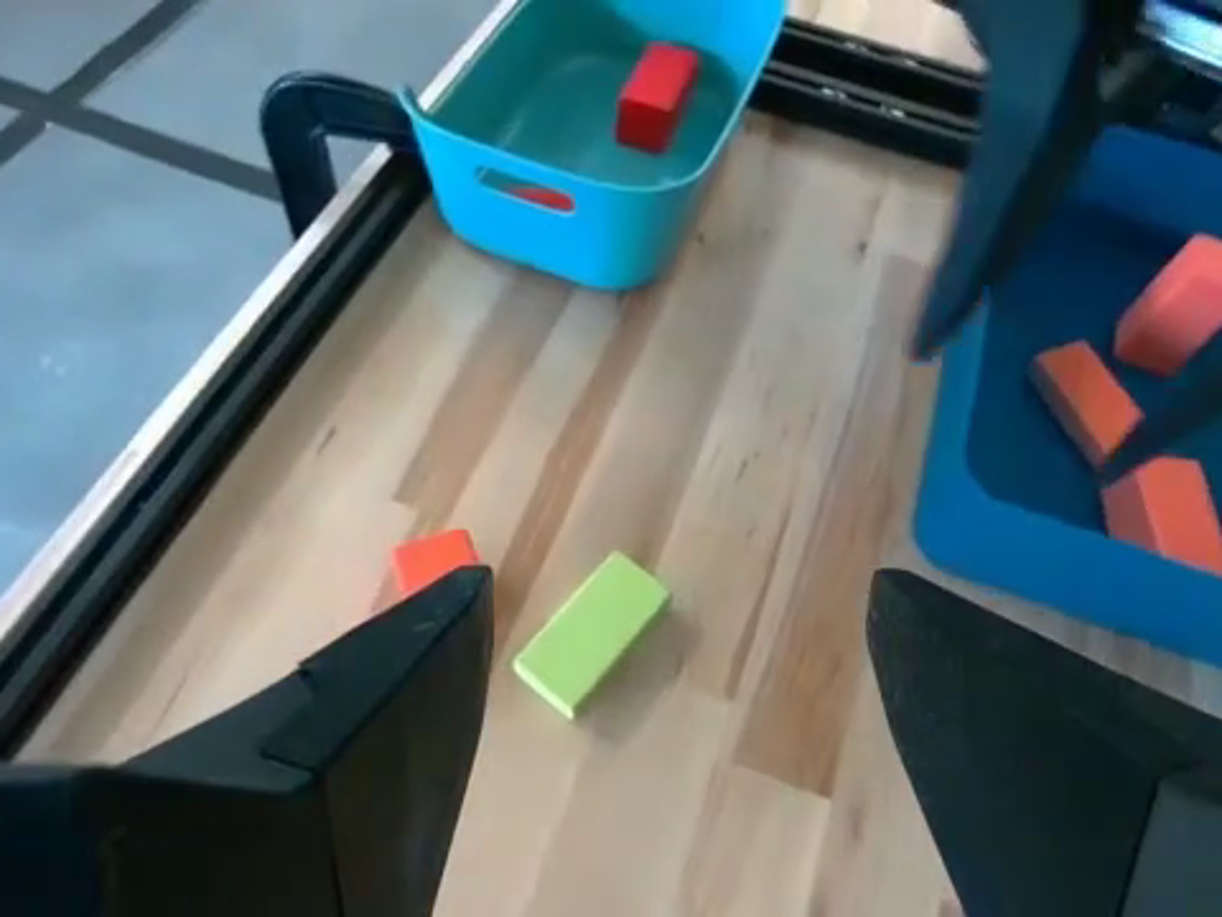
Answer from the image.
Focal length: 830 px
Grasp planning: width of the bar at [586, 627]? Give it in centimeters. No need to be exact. 3 centimeters
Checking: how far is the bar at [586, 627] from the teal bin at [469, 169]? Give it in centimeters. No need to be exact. 21 centimeters
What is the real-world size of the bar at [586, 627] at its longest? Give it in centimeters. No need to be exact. 6 centimeters
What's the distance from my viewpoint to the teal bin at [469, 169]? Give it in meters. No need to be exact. 0.36 meters
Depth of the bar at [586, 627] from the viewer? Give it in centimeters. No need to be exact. 31 centimeters
